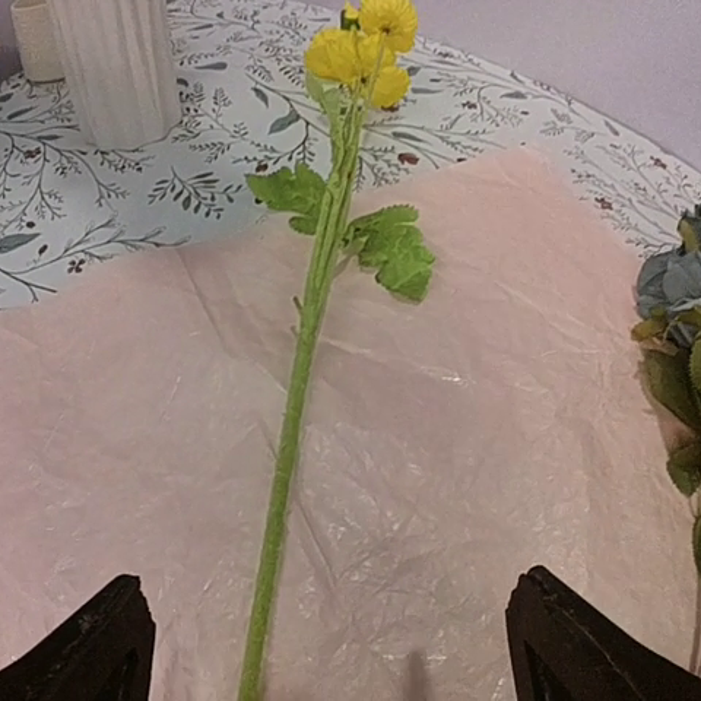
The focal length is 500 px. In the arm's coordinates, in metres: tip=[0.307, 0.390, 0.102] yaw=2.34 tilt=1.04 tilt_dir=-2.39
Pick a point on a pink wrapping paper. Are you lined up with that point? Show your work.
Pink wrapping paper: at (79, 438)
Going straight down, the gripper lands at: (323, 622)
Offset right in the picture ≈ -0.107 m
Offset up in the picture ≈ 0.072 m
Picture right, in the arm's axes = (cos(yaw), sin(yaw)) = (cos(2.34), sin(2.34)) = (-0.696, 0.718)
Picture up, in the arm's axes = (-sin(yaw), cos(yaw)) = (-0.718, -0.696)
Move = offset right × picture right + offset up × picture up = -0.107 × (-0.696, 0.718) + 0.072 × (-0.718, -0.696) = (0.023, -0.127) m
Target = tip + move = (0.307, 0.390) + (0.023, -0.127) = (0.330, 0.263) m
Length of the move = √(0.023² + (-0.127)²) = 0.129 m
Lined up (within 0.02 m)? 0.129 ≥ 0.02, so no
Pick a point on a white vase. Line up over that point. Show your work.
White vase: at (114, 47)
Going straight down, the gripper lands at: (323, 622)
Offset right in the picture ≈ -0.130 m
Offset up in the picture ≈ 0.294 m
Picture right, in the arm's axes = (cos(yaw), sin(yaw)) = (cos(2.34), sin(2.34)) = (-0.696, 0.718)
Picture up, in the arm's axes = (-sin(yaw), cos(yaw)) = (-0.718, -0.696)
Move = offset right × picture right + offset up × picture up = -0.130 × (-0.696, 0.718) + 0.294 × (-0.718, -0.696) = (-0.121, -0.298) m
Target = tip + move = (0.307, 0.390) + (-0.121, -0.298) = (0.186, 0.092) m
Length of the move = √((-0.121)² + (-0.298)²) = 0.322 m
Lined up before moving (within 0.02 m)? 0.322 ≥ 0.02, so no
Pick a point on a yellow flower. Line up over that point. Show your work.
Yellow flower: at (397, 29)
Going straight down, the gripper lands at: (323, 622)
Offset right in the picture ≈ 0.054 m
Offset up in the picture ≈ 0.335 m
Picture right, in the arm's axes = (cos(yaw), sin(yaw)) = (cos(2.34), sin(2.34)) = (-0.696, 0.718)
Picture up, in the arm's axes = (-sin(yaw), cos(yaw)) = (-0.718, -0.696)
Move = offset right × picture right + offset up × picture up = 0.054 × (-0.696, 0.718) + 0.335 × (-0.718, -0.696) = (-0.278, -0.194) m
Target = tip + move = (0.307, 0.390) + (-0.278, -0.194) = (0.029, 0.196) m
Length of the move = √((-0.278)² + (-0.194)²) = 0.339 m
Lined up before moving (within 0.02 m)? 0.339 ≥ 0.02, so no
